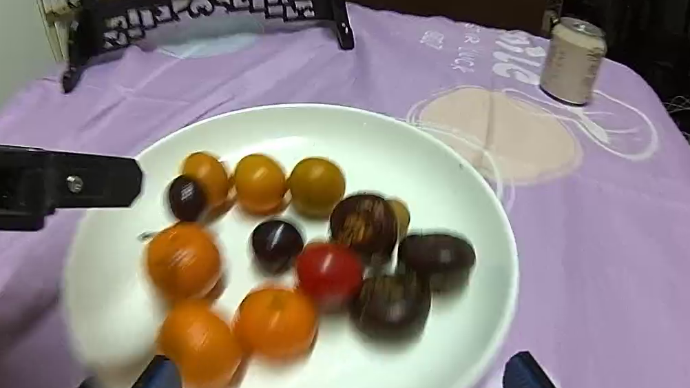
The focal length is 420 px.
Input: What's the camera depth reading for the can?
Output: 378 millimeters
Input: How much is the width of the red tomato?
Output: 32 millimeters
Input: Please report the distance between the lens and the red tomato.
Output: 196 millimeters
